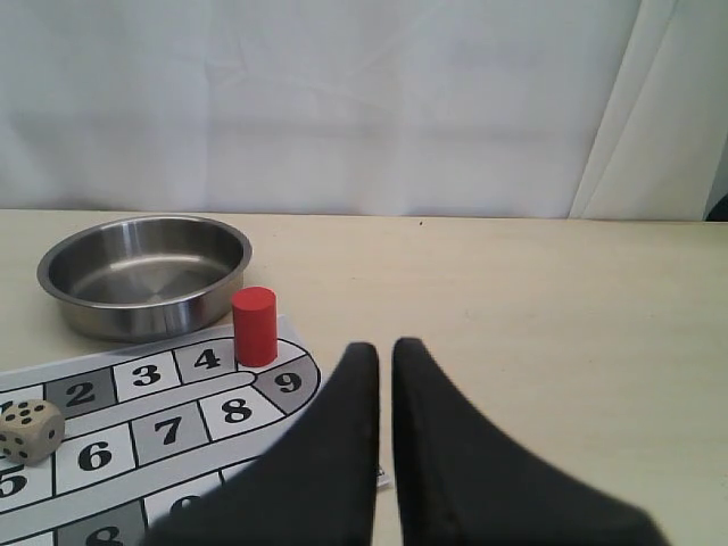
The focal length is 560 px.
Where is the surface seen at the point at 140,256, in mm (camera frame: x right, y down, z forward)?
(-232, 6, 586)

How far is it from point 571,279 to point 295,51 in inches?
15.61

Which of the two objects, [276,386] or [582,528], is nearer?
[582,528]

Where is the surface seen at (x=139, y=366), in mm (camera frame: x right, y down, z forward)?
(-176, 91, 443)

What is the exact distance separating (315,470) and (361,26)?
0.626 m

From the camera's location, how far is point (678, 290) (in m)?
0.594

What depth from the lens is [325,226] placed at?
27.33 inches

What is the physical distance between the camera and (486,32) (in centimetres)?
63.9

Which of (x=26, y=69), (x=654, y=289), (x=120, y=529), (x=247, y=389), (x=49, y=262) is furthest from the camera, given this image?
(x=26, y=69)

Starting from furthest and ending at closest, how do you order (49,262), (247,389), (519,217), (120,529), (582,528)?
(519,217), (49,262), (247,389), (120,529), (582,528)

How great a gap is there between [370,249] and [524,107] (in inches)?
10.17

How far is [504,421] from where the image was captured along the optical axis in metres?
0.408

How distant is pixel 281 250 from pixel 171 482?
31.7 centimetres

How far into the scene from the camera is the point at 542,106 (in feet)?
2.239

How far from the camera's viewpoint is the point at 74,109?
2.156ft

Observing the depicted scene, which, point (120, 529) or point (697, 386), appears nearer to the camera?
point (120, 529)

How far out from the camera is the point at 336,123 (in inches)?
26.83

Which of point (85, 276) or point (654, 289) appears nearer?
point (85, 276)

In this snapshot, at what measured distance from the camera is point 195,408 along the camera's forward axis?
0.405 metres

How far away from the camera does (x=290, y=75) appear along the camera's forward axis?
2.137 feet

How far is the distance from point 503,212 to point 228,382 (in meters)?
0.457

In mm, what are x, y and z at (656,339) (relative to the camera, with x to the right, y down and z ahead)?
(265, 80, 510)

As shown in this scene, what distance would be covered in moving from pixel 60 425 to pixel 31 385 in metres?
0.074
